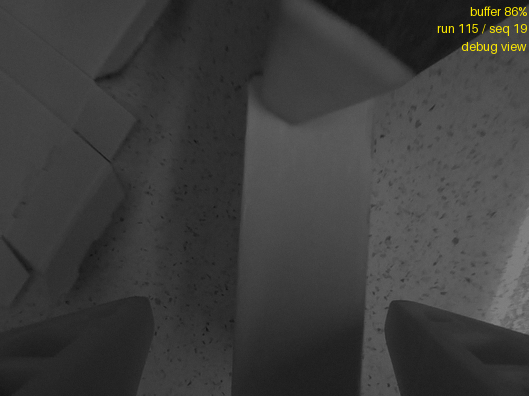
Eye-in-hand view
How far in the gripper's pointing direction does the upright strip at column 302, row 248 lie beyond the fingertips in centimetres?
1.0 cm
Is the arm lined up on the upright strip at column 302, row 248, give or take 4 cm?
yes
